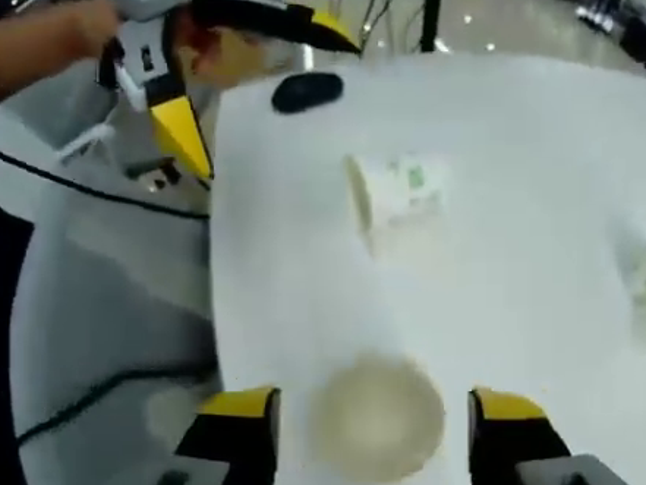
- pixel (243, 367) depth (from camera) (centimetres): 25.4
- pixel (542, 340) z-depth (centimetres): 22.1
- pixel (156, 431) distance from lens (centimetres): 20.8
